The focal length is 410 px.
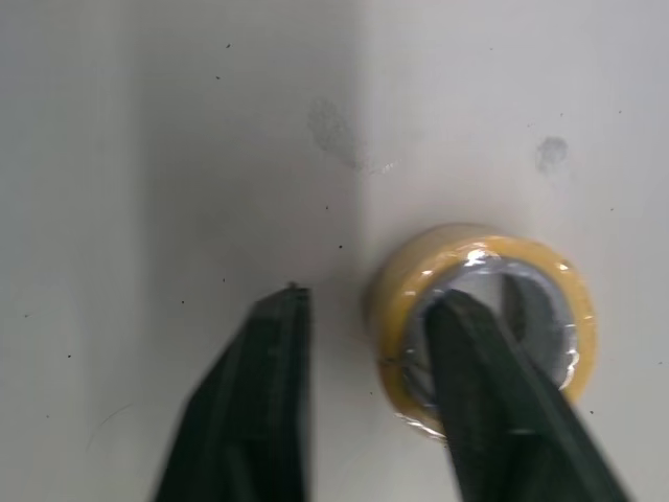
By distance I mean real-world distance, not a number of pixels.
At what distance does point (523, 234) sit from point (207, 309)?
0.257ft

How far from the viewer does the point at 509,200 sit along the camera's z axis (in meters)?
0.10

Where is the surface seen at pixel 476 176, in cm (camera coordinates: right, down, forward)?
(3.3, -1.8, 9.7)

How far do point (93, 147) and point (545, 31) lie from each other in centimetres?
10.6

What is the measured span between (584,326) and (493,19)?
72 mm

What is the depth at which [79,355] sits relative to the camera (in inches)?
3.84

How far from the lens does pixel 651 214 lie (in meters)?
0.10

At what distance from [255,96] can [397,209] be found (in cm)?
4.1

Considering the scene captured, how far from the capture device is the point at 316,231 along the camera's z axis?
0.10 m

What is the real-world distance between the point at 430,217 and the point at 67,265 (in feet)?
0.28

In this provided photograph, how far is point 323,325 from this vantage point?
0.10 meters

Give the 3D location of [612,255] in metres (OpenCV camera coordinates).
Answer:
(0.069, 0.000, 0.101)

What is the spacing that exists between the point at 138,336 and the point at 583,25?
0.13 meters

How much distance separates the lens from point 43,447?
0.10 m

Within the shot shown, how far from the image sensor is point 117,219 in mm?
93

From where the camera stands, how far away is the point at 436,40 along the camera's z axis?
0.09 meters

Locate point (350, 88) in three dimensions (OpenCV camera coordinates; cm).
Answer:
(0.3, -3.8, 9.3)

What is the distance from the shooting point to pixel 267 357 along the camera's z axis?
6.8 centimetres
